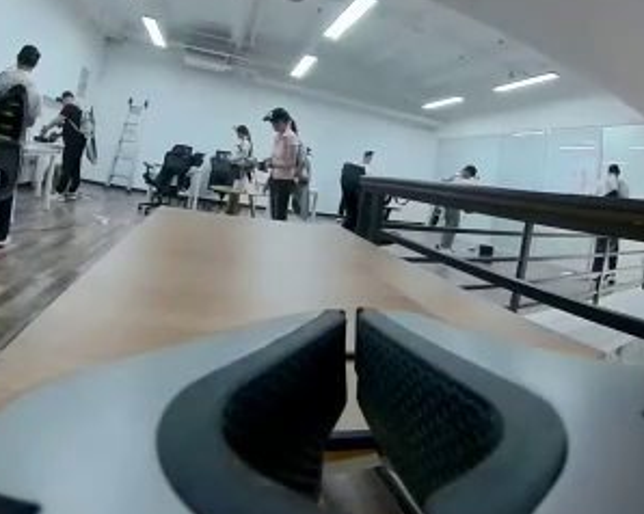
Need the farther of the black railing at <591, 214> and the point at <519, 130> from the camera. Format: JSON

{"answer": "point at <519, 130>"}

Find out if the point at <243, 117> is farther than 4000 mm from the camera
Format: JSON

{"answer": true}

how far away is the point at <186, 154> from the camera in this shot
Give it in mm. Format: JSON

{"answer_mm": 4533}

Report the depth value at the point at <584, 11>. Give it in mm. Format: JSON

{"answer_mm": 1716}

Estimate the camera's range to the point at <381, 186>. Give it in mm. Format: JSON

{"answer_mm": 1419}

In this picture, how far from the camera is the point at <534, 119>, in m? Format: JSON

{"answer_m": 4.551}

